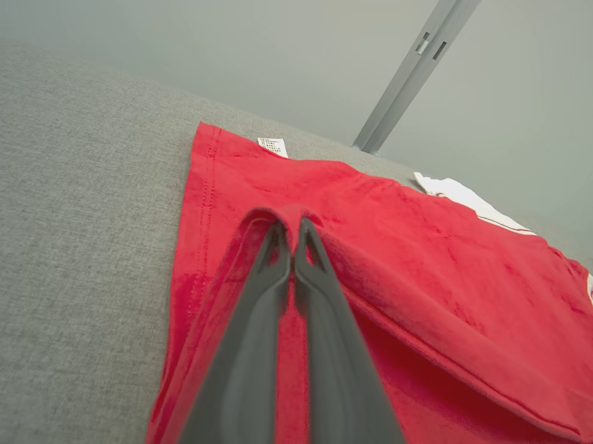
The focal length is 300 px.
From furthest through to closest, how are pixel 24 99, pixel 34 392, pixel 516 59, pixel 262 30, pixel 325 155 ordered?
pixel 516 59 > pixel 262 30 > pixel 325 155 > pixel 24 99 > pixel 34 392

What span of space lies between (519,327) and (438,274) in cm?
7.3

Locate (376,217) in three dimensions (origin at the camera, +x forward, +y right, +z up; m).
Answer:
(0.251, 0.066, 0.004)

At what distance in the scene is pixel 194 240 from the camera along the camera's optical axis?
0.165 m

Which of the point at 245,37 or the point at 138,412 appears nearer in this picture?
the point at 138,412

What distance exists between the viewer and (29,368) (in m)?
0.105

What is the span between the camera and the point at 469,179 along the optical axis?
31.91 inches

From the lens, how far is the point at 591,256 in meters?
0.452

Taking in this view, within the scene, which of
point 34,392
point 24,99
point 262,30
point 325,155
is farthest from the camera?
point 262,30

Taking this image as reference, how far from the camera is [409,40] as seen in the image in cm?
55.9

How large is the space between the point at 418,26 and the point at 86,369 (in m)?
0.675

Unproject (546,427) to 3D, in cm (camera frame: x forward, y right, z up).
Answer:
(16.2, 13.4, -11.0)

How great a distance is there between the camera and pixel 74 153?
18.0 cm

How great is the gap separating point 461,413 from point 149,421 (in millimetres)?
155

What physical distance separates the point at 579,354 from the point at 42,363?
13.90 inches

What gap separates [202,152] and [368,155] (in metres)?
0.239

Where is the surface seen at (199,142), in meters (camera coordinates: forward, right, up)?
(0.213, -0.070, 0.059)

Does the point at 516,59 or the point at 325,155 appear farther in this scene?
the point at 516,59

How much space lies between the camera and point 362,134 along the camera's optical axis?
69.0cm

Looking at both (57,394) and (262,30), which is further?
(262,30)

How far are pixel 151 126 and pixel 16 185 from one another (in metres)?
0.105

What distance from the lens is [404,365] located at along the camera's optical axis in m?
0.166

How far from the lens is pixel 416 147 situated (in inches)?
28.74
